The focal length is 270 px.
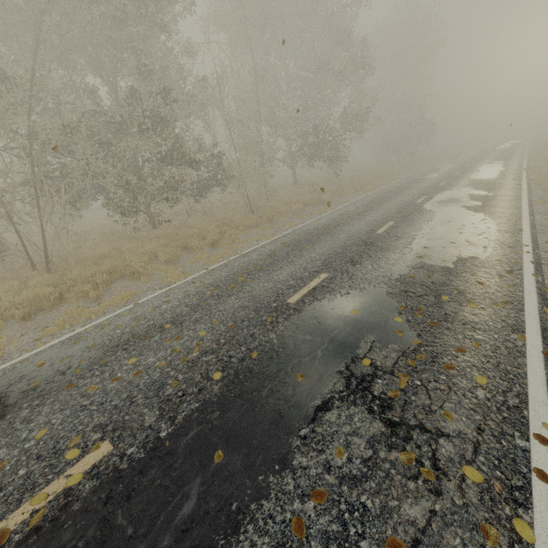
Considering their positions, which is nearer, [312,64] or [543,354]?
[543,354]

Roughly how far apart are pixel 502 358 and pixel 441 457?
1852 millimetres

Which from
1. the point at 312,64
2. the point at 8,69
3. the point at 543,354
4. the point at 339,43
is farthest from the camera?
the point at 312,64

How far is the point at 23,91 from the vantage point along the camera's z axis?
364 inches

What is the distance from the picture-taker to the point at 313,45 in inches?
772

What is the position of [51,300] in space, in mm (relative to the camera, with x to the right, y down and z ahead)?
(-6275, 738, 7738)

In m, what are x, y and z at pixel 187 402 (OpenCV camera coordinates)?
(-1.10, 1.62, 3.46)

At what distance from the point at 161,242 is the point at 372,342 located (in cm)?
1034

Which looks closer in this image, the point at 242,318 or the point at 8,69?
the point at 242,318

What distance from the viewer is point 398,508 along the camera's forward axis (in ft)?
7.33

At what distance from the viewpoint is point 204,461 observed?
2.74 meters

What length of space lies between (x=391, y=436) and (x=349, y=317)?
216 centimetres

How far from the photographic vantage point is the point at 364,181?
2245 centimetres

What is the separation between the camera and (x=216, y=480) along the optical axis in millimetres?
2562

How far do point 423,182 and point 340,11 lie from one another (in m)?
13.0

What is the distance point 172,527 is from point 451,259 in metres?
6.94

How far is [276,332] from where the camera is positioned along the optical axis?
459cm

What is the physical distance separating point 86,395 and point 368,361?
12.9 feet

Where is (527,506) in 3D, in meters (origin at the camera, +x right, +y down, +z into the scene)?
(2.01, 1.84, 2.17)

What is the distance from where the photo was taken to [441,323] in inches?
171

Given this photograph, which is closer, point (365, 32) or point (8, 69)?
point (8, 69)

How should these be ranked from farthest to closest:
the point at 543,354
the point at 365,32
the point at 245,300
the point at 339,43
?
the point at 365,32, the point at 339,43, the point at 245,300, the point at 543,354

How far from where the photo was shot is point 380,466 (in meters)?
2.53
